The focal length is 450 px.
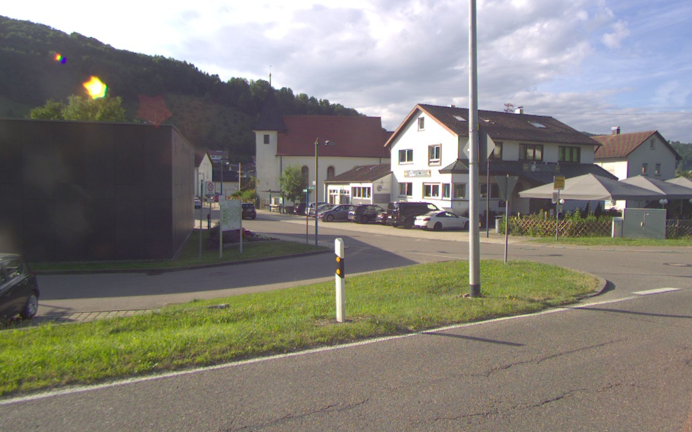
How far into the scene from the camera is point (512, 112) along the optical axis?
4493 centimetres

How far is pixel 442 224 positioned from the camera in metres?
33.1

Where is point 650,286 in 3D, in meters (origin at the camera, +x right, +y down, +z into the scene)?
(6.00, 1.33, 9.13)

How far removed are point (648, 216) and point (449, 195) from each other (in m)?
13.9

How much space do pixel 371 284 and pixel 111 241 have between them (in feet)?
43.2

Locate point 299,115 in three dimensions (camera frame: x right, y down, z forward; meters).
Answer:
(-7.36, -15.35, 71.39)

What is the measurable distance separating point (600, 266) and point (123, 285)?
13.6 m

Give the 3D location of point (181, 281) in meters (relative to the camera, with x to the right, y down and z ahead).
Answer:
(-5.06, 1.95, 13.81)

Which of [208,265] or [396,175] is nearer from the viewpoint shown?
[208,265]

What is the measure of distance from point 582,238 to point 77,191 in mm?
23586

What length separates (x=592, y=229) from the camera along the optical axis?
2558cm

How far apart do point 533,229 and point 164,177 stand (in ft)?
69.2

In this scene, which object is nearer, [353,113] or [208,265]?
[208,265]

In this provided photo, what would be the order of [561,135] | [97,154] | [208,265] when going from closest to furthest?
[208,265] < [97,154] < [561,135]

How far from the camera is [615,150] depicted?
49.3 metres

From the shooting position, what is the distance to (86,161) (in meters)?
18.4

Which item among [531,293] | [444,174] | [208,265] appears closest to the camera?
[531,293]

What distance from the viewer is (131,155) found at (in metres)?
18.9

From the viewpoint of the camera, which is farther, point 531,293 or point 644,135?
point 644,135

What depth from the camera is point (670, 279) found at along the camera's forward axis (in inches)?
404

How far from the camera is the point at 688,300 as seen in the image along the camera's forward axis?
25.4ft

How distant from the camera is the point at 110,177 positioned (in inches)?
739

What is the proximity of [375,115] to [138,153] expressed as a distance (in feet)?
185
